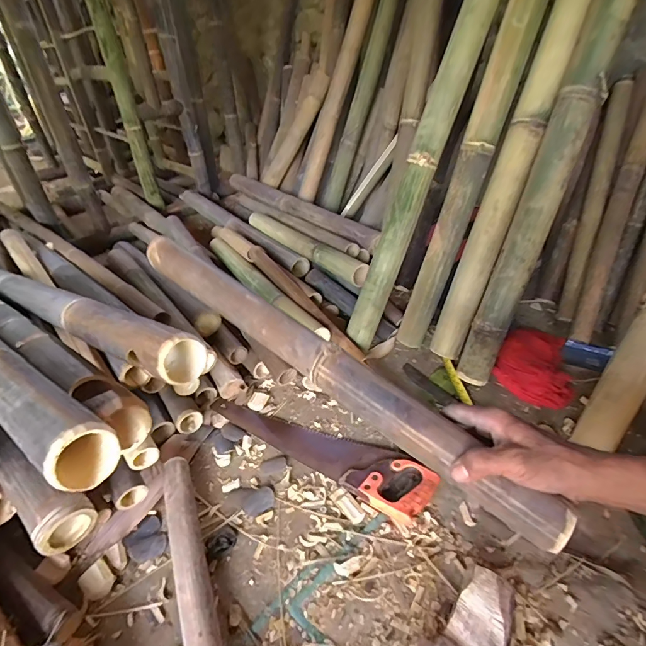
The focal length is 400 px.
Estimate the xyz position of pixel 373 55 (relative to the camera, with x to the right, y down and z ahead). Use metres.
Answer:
(0.177, -0.946, 1.398)

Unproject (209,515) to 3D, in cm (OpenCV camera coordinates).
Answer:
(-20.3, 34.6, 71.0)

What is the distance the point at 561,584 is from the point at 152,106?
1.944 m

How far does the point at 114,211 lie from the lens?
6.272 feet

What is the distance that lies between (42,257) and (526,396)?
131.5 centimetres

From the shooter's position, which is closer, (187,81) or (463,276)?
(463,276)

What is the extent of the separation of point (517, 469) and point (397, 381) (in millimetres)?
576

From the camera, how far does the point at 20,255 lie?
1.109m

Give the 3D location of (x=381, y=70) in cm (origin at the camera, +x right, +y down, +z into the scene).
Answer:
(21.1, -91.3, 143.2)

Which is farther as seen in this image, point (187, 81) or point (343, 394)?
point (187, 81)

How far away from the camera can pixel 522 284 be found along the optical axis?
817 millimetres

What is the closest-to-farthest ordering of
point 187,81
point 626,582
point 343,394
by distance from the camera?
point 343,394, point 626,582, point 187,81

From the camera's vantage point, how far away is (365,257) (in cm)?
117.7

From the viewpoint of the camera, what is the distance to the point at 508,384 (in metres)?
0.881

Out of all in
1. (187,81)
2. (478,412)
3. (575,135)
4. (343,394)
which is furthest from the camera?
(187,81)

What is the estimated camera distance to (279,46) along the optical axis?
200.4 cm

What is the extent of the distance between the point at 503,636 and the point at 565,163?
2.587ft

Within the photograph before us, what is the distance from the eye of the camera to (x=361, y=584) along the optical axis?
1.990 feet

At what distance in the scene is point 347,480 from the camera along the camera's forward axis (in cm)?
72.8

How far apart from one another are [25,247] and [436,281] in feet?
3.798

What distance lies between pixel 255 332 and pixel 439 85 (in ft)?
2.218

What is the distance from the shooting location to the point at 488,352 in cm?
86.6

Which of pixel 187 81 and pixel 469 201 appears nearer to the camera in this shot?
pixel 469 201
